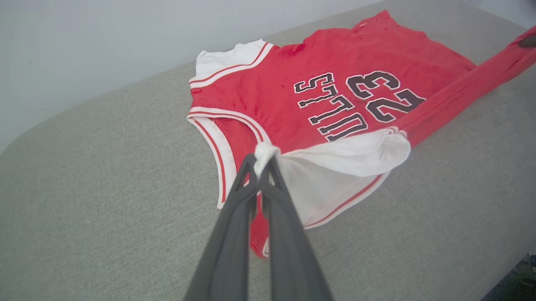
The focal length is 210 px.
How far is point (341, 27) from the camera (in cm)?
42.2
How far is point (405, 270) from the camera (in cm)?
18.7
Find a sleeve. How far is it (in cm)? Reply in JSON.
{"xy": [233, 133], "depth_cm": 27.0}
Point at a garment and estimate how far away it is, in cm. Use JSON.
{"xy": [324, 96], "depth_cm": 29.6}
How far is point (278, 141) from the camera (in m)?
0.25
